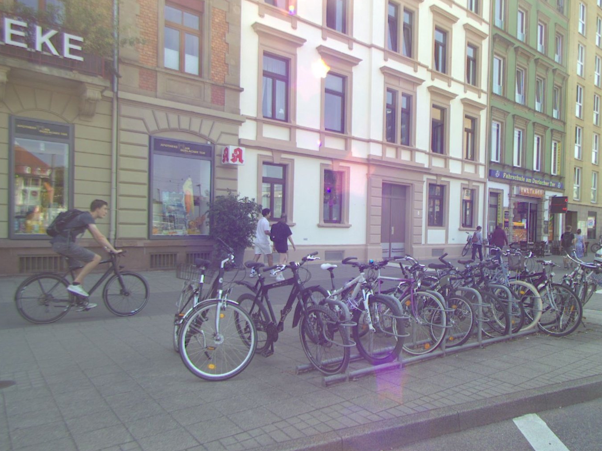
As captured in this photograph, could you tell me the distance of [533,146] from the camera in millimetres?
24817

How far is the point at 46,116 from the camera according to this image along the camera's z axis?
1111cm

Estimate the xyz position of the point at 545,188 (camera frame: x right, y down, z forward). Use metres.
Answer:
(14.67, -2.14, 25.38)

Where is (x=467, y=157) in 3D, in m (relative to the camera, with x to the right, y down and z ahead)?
(8.10, -3.20, 20.88)

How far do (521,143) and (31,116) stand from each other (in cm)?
2368

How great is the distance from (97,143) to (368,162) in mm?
9485

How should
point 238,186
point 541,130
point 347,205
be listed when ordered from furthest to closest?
point 541,130
point 347,205
point 238,186

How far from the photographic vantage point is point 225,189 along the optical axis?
1363 centimetres

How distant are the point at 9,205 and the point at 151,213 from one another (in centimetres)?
339

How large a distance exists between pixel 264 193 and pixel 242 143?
198 cm

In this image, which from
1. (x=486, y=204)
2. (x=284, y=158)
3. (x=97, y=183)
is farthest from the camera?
(x=486, y=204)

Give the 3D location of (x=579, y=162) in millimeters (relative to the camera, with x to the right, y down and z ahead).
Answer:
(18663, -4084, 28234)

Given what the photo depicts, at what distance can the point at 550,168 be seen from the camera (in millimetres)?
26208

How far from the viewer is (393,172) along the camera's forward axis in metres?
17.9

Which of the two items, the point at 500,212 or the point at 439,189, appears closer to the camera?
the point at 439,189

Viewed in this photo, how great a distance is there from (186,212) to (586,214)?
91.8 feet

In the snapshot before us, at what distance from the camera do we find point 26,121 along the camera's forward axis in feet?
35.6

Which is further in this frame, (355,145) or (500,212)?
(500,212)

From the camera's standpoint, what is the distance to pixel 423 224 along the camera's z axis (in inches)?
758

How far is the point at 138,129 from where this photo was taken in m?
12.1

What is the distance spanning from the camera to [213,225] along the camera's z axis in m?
12.6

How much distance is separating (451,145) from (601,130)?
18.3 meters

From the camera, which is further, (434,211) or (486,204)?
(486,204)
